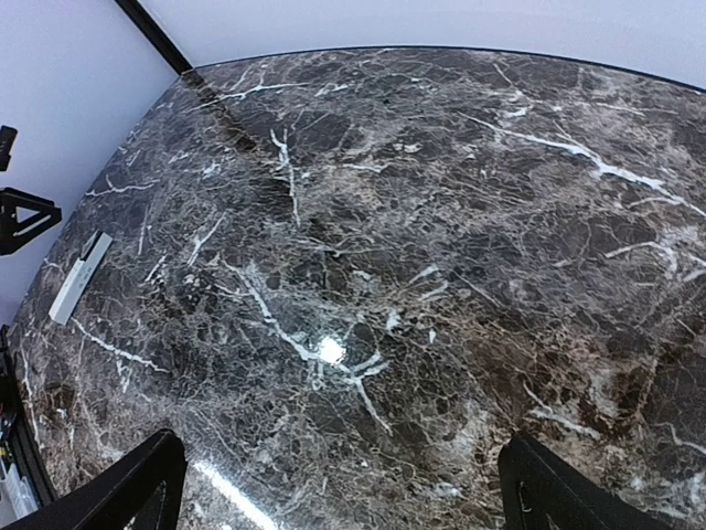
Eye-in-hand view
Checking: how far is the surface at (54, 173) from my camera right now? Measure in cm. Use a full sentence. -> The depth of the surface at (54, 173) is 60.8 cm.
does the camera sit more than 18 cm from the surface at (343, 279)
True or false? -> true
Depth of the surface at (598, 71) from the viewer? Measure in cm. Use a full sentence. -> The scene depth at the surface at (598, 71) is 28.9 cm.
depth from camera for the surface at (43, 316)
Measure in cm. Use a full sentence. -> From the lens, the surface at (43, 316) is about 50.0 cm away.
